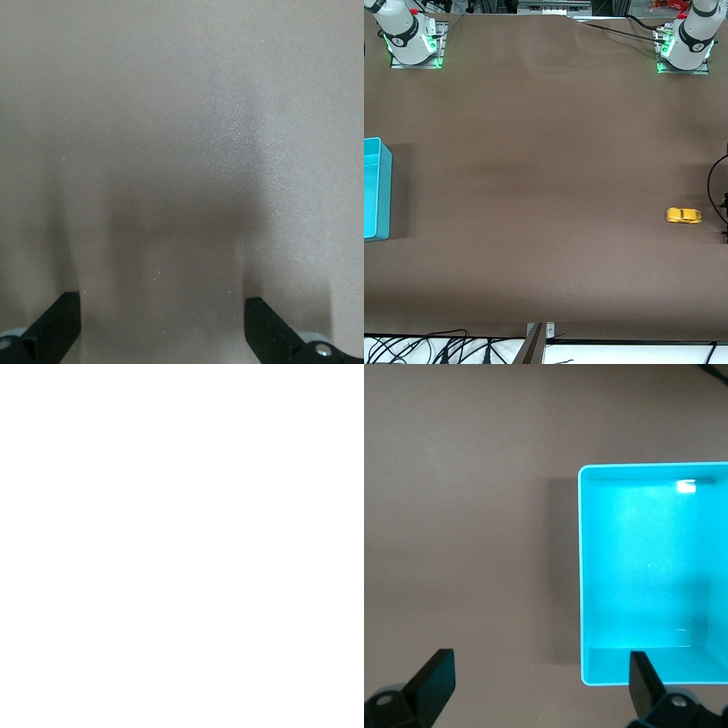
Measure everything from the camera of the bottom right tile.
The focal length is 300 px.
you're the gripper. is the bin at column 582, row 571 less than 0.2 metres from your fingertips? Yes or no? no
